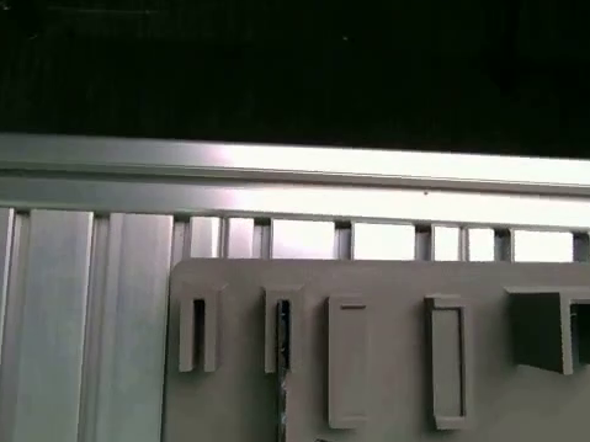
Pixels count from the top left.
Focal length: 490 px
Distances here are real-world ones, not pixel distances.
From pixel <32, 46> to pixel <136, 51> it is 230 mm.
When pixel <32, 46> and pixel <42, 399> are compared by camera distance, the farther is pixel <32, 46>.
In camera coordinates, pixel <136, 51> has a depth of 1078 mm.
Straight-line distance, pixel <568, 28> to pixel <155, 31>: 932 mm.
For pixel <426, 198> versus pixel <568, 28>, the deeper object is pixel <568, 28>.
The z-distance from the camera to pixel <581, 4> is 1184 mm.
